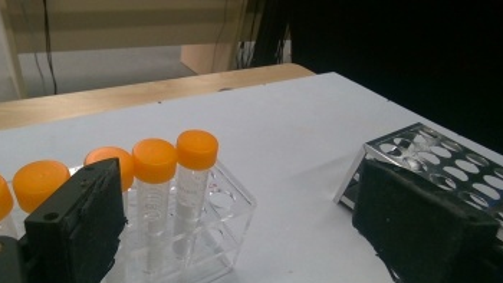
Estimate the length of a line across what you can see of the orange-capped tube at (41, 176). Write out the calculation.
True size: about 2.0 cm
Edges: (17, 198), (58, 161)
Apparent size = sqrt((58 - 17)^2 + (198 - 161)^2) = 55 px
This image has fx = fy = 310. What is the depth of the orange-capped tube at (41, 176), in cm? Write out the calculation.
Distance = focal length * true size / apparent size = 310 * 2.0 / 55 = 11.3 cm
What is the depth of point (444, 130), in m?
0.49
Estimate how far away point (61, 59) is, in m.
2.15
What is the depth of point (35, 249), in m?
0.06
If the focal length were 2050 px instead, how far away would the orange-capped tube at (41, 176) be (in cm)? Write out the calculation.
Distance = focal length * true size / apparent size = 2050 * 2.0 / 55 = 74.5 cm
